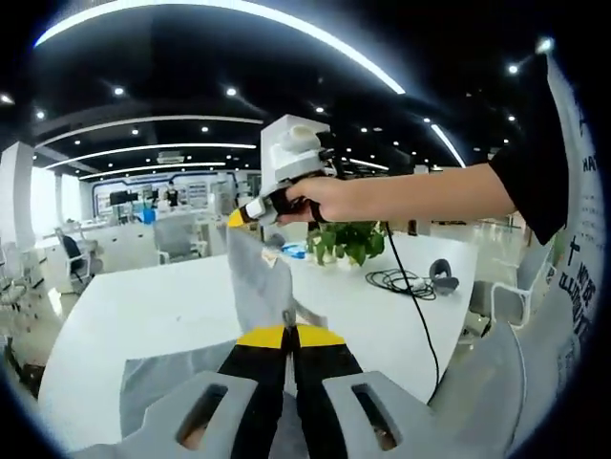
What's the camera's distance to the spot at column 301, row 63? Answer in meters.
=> 2.11 metres
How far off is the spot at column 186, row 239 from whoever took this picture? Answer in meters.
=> 2.29 metres
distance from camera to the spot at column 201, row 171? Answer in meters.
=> 5.57 metres
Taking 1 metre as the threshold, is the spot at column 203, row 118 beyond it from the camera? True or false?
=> True
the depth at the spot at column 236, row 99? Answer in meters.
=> 2.94 metres
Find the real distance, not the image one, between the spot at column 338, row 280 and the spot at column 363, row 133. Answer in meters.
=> 4.69 metres
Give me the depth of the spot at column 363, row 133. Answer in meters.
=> 4.40 metres
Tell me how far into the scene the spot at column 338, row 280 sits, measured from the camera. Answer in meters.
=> 0.81 metres
